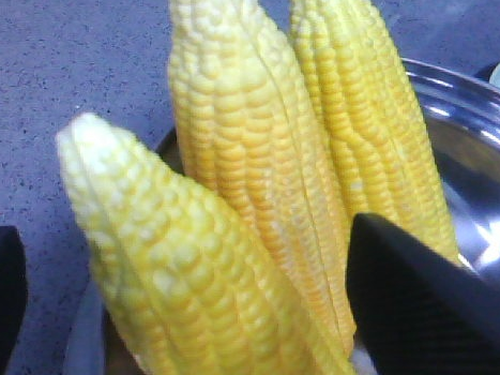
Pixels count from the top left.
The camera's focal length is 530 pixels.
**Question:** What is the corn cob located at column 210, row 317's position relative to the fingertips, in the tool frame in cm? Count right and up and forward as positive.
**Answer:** [0.6, -2.0, 0.2]

